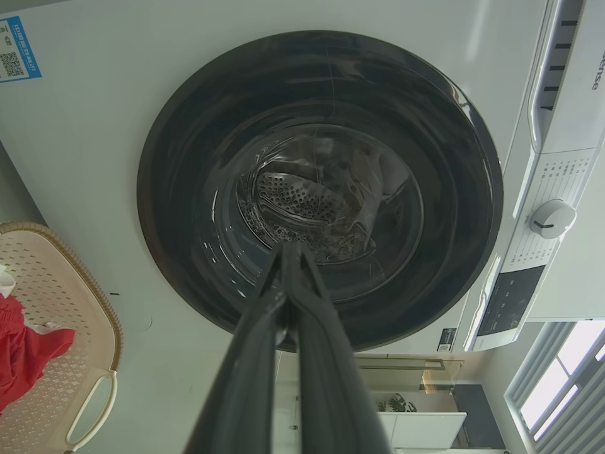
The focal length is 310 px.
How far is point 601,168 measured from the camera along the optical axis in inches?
18.36

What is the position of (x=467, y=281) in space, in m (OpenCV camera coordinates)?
(0.229, 0.076, 0.429)

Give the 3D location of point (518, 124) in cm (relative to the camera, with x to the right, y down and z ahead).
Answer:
(25.5, -12.1, 37.1)

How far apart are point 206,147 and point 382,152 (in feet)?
0.716

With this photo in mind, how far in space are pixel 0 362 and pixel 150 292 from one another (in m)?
0.223

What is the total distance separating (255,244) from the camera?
0.513 meters

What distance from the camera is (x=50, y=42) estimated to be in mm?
344

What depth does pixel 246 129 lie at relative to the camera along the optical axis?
0.377 meters

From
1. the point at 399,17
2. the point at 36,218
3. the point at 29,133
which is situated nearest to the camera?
the point at 399,17

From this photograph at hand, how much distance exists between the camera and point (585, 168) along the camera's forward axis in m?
0.425

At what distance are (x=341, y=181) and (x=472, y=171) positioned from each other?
0.164 m

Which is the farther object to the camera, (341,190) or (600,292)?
(600,292)

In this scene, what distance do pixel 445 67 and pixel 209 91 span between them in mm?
257

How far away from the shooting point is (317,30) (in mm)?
326

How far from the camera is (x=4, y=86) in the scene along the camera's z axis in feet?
1.212

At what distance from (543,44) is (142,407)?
1095 millimetres

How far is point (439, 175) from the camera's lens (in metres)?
0.375

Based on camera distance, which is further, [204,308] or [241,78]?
[204,308]

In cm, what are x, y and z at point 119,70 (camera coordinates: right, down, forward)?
(-22.0, -18.9, 35.7)

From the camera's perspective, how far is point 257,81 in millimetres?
335

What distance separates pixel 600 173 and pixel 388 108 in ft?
1.266

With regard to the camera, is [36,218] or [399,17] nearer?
[399,17]

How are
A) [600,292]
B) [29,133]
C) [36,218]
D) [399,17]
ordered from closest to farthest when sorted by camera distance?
[399,17]
[29,133]
[36,218]
[600,292]
